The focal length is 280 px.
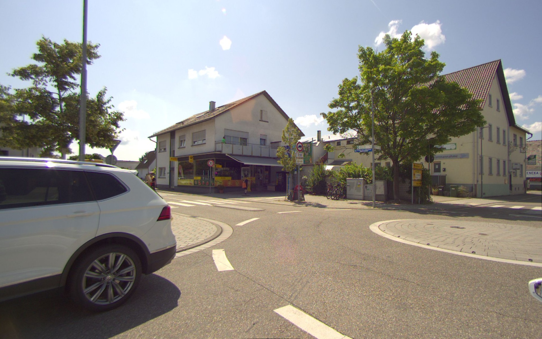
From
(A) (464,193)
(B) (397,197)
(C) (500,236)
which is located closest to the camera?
(C) (500,236)

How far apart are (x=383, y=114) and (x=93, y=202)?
58.2 feet

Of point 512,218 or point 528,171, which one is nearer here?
point 512,218

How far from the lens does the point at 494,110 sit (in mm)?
30662

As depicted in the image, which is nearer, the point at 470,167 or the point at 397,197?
the point at 397,197

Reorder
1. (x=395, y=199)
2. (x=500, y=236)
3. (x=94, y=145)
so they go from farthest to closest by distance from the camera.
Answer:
1. (x=395, y=199)
2. (x=94, y=145)
3. (x=500, y=236)

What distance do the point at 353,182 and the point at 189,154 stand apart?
16.9 meters

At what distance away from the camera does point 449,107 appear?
15459 millimetres

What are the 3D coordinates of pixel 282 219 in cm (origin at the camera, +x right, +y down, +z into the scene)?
(34, 159, 958)

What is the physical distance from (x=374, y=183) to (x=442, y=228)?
1206 centimetres

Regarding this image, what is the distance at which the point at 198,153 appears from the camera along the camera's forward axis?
2781 centimetres

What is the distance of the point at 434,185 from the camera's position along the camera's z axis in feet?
90.9

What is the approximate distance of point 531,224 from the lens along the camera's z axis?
28.3 ft

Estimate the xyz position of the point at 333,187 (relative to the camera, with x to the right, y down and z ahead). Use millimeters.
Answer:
(4496, 1156, 20647)

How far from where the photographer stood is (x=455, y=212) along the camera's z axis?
12.2 metres

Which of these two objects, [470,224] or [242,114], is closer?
[470,224]

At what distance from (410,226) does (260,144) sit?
76.4 ft

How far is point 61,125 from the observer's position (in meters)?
7.36

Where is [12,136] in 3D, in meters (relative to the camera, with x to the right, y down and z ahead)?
(-5.98, -0.78, 6.37)

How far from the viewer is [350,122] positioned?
19364mm

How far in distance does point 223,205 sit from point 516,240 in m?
11.2

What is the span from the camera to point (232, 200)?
1742 cm

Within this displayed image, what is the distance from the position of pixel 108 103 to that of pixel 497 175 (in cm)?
3766
